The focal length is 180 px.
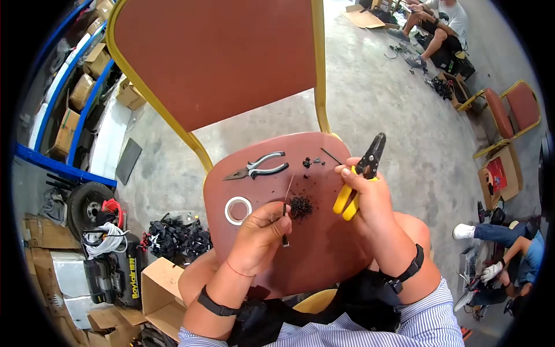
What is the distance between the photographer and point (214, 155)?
912mm

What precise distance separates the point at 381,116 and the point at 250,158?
0.873 metres

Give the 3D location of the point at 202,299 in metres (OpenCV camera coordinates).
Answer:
(-0.144, 0.221, 0.239)

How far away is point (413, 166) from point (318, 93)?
2.603 ft

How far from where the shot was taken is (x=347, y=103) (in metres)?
0.931

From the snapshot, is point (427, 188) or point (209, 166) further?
point (427, 188)

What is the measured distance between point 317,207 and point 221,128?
782mm

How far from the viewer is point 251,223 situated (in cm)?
28.0

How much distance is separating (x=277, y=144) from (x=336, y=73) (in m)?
0.879

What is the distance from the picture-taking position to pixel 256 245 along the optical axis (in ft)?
0.825

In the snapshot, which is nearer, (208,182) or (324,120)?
(208,182)

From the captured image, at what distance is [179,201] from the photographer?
2.964 ft

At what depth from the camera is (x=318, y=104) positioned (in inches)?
17.30

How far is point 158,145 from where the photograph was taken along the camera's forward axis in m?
1.007

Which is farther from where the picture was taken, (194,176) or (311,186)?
(194,176)

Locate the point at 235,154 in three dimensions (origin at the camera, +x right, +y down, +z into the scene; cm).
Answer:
(-11.6, -5.4, 43.2)

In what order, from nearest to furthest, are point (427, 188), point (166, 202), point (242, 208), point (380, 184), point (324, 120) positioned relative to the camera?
point (380, 184) → point (242, 208) → point (324, 120) → point (427, 188) → point (166, 202)

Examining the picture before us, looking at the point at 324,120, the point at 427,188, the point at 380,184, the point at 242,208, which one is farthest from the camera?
the point at 427,188

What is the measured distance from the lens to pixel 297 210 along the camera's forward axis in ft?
1.274

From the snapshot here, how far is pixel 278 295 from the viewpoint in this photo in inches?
13.96

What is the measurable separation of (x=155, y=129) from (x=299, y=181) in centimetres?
122.3

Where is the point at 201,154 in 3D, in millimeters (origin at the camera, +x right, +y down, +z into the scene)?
(-234, -65, 476)

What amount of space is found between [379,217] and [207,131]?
97.5 centimetres
